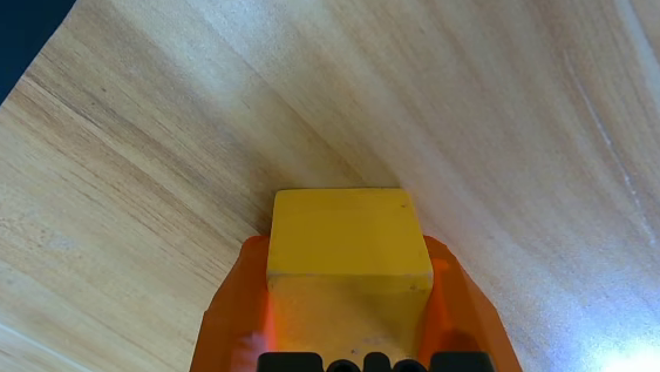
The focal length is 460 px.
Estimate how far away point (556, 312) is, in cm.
16.9
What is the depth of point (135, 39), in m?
0.112
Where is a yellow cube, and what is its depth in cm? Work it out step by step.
Position in the image: (349, 264)
Edge pixels: (267, 277), (431, 277)
Apparent span = 431 - 267 = 164 px
True span: about 4.2 cm
Distance = focal length * true span / apparent span = 460 * 4.2 / 164 = 11.8 cm
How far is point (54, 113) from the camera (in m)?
0.123
